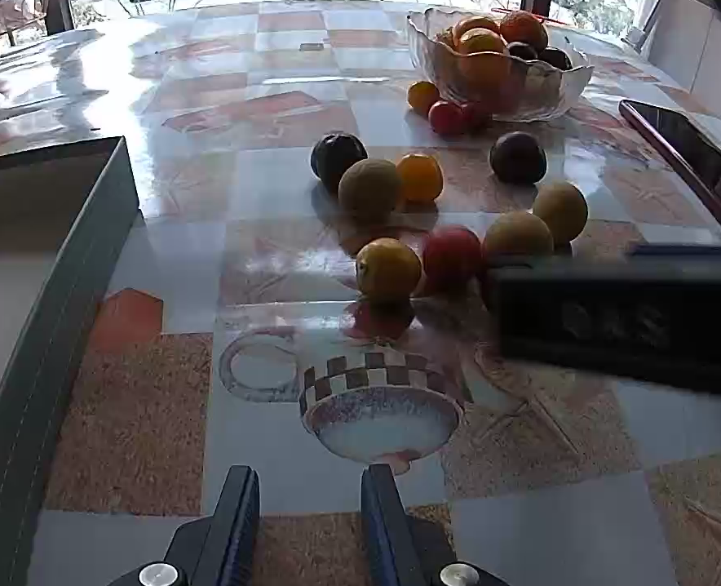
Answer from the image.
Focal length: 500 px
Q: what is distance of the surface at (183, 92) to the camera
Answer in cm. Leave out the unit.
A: 32
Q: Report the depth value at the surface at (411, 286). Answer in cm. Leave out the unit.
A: 17
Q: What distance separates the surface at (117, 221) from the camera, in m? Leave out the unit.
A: 0.18
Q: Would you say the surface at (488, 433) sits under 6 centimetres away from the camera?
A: No.
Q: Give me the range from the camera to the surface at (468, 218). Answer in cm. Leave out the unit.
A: 22
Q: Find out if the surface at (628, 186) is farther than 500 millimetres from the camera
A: No.
